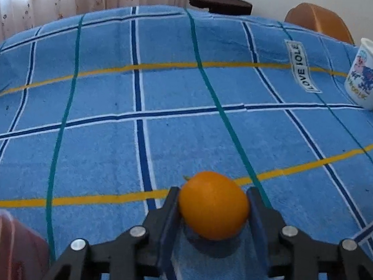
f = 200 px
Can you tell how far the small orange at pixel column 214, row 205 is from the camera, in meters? 0.097 m
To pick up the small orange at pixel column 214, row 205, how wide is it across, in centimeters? 3.8 cm
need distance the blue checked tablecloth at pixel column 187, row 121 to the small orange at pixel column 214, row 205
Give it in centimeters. 9.9 cm
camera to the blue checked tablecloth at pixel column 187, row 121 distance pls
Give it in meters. 0.179 m
